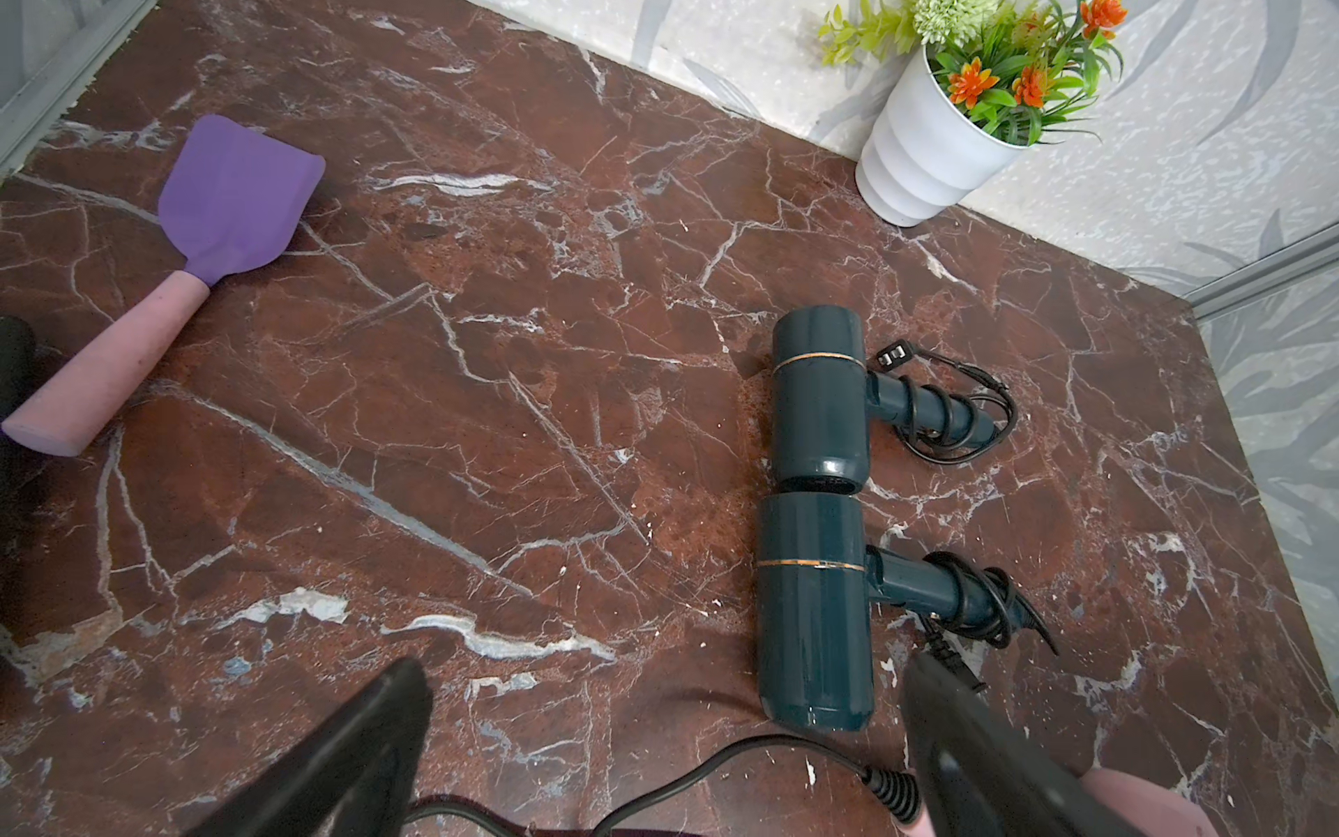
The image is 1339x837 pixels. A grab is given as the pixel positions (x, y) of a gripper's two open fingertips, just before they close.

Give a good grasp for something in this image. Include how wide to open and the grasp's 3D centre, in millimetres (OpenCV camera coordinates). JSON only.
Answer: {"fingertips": [[889, 339], [900, 380]], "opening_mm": 38, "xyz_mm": [203, -47, 418]}

